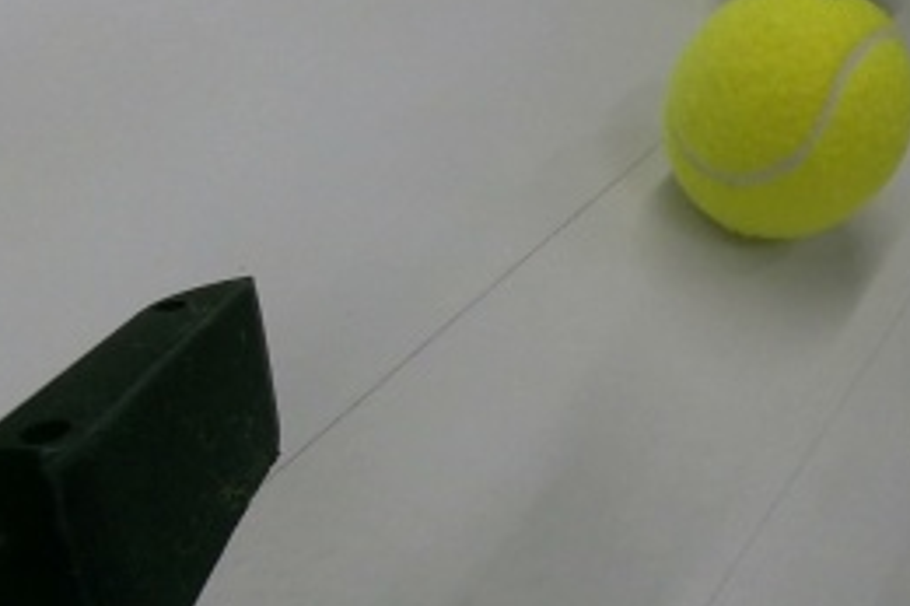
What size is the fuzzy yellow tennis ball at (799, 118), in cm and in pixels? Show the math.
Physical span ~ 6.0 cm
Opposite edges: (706, 25), (874, 193)
Span in the image = sqrt((874 - 706)**2 + (193 - 25)**2) = 238 px
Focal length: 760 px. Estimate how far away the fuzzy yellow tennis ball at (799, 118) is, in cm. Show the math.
Depth = focal length * physical span / span in the image = 760 * 6.0 / 238 = 19.2 cm
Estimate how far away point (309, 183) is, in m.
0.22
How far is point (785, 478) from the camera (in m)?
0.18
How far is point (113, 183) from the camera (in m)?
0.21
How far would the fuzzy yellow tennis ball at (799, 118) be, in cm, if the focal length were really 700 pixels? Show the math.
Depth = focal length * physical span / span in the image = 700 * 6.0 / 238 = 17.6 cm
